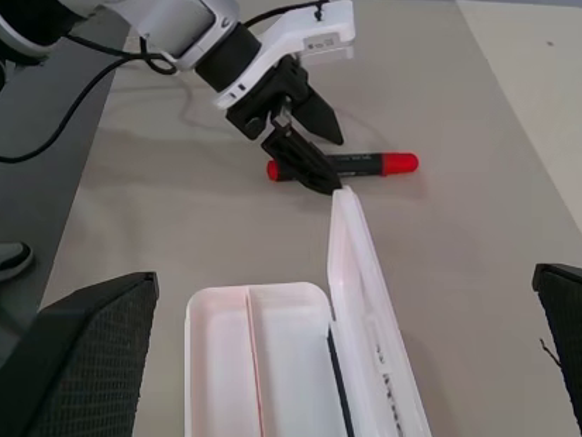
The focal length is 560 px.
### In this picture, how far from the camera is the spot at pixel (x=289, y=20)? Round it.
37 cm

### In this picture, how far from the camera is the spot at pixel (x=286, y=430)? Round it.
30 cm

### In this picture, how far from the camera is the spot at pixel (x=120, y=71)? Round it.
53 cm

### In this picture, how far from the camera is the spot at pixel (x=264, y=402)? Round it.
31 cm

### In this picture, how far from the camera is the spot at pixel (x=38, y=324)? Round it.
7 cm

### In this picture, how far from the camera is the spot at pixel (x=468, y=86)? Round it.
55 cm

